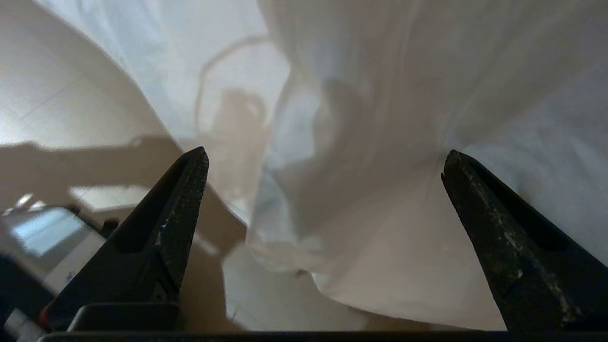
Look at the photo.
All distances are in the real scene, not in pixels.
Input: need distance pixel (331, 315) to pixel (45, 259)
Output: 62.4 cm
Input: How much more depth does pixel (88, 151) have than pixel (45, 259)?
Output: 32.2 cm
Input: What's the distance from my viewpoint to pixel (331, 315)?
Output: 79.7 cm
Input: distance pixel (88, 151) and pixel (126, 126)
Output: 11.7 cm
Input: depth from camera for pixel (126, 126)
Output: 85.8 cm
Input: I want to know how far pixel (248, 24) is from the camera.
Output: 31.6 cm
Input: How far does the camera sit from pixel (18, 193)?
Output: 77.8 cm
